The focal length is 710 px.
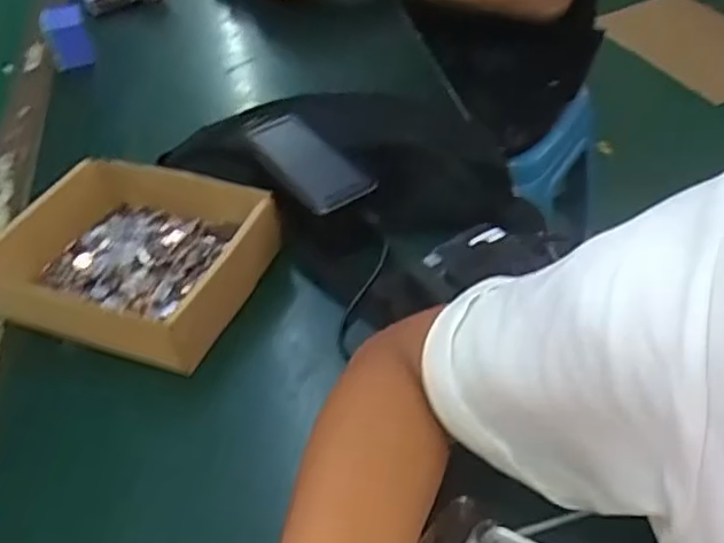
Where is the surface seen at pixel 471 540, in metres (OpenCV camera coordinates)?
(0.059, 0.142, 0.382)

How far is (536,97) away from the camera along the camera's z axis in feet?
3.358

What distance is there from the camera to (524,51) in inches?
37.60

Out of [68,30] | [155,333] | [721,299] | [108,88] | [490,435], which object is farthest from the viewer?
[108,88]

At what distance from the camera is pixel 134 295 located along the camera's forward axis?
527 mm

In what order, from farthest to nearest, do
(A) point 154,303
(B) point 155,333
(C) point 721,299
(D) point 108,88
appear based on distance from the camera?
1. (D) point 108,88
2. (A) point 154,303
3. (B) point 155,333
4. (C) point 721,299

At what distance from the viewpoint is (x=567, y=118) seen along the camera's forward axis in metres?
1.175

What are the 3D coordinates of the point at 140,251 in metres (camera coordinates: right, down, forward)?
(-0.165, -0.016, 0.552)

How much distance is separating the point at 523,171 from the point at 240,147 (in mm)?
672

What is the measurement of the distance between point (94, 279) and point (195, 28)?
1.514ft

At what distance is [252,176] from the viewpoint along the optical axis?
54.7cm

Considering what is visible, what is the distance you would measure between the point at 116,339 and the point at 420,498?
0.244 meters

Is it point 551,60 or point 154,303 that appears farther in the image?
point 551,60

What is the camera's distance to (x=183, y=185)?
1.844 feet

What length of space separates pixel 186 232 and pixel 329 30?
0.428 meters

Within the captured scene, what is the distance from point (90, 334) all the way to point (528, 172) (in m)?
0.830

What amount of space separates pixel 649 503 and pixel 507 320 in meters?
0.098

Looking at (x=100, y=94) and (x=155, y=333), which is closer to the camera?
(x=155, y=333)

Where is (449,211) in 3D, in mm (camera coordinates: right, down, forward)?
(68, -47, 542)

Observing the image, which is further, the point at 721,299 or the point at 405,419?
the point at 405,419

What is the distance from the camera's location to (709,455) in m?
0.238

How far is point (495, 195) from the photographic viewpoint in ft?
1.776

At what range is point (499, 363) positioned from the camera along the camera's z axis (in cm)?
31.0
